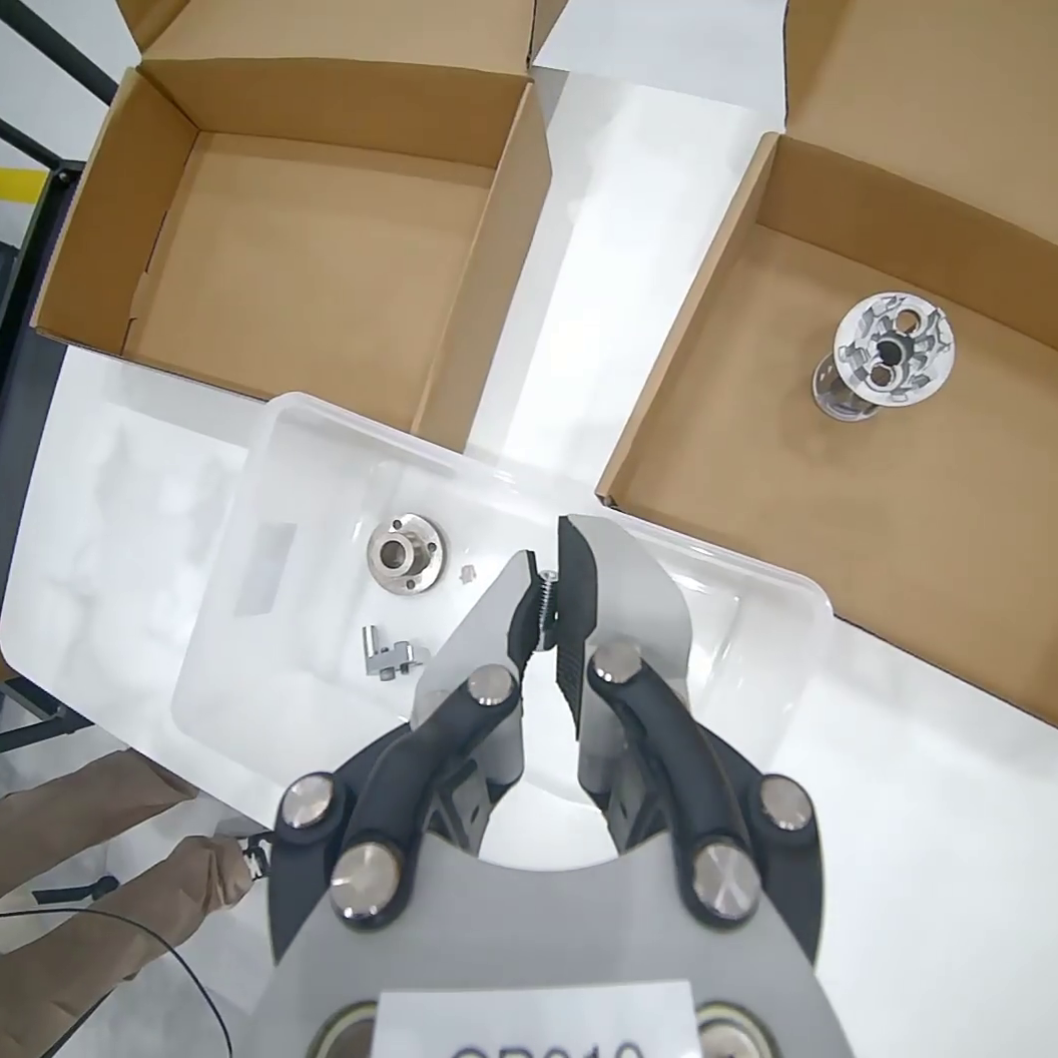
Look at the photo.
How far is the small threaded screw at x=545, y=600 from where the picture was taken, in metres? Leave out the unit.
0.121
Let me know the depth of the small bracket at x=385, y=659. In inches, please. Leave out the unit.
12.8
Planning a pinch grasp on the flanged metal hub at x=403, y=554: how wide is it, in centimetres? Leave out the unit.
5.0
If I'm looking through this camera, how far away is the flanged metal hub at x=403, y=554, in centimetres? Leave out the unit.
32.8
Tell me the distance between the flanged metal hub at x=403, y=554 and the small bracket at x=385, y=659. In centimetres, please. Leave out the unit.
7.1
